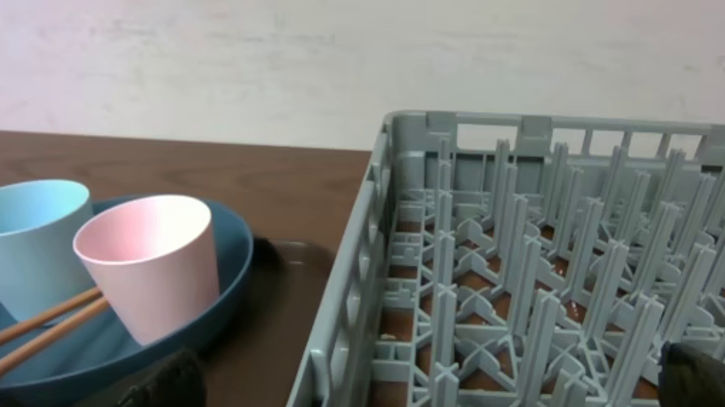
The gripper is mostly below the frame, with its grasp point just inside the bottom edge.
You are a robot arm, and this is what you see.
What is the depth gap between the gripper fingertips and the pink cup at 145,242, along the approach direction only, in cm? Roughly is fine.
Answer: Roughly 20 centimeters.
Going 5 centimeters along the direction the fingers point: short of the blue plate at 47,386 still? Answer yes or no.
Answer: Yes.
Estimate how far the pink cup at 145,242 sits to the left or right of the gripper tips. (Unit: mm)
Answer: Left 187 millimeters.
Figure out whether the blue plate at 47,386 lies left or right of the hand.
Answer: Left.
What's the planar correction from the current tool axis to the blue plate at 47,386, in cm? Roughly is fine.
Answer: Left 19 centimeters, then down 10 centimeters.
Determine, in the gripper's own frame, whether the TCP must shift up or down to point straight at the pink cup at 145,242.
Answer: Down.
